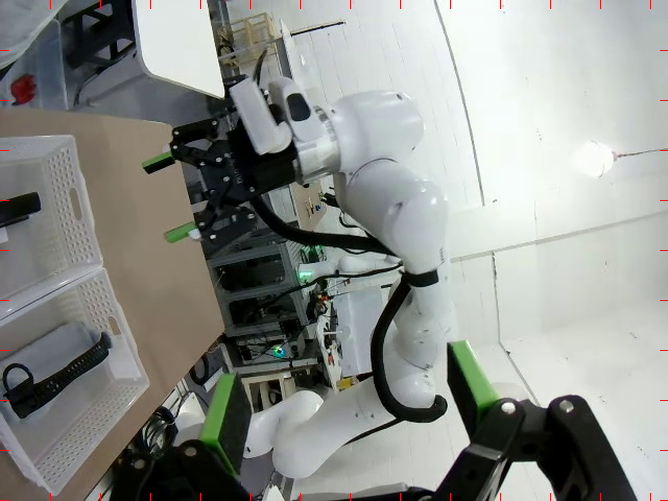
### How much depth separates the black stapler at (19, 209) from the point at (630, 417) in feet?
7.0 feet.

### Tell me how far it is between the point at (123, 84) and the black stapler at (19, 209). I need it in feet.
3.1 feet.

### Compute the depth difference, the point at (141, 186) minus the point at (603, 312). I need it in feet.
-11.4 feet.

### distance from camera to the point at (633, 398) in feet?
8.9 feet.

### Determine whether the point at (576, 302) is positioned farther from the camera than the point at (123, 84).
Yes.

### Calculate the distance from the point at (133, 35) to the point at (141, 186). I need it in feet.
4.1 feet.

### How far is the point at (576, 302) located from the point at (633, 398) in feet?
5.8 feet.

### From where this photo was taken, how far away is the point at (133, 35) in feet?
4.6 feet.

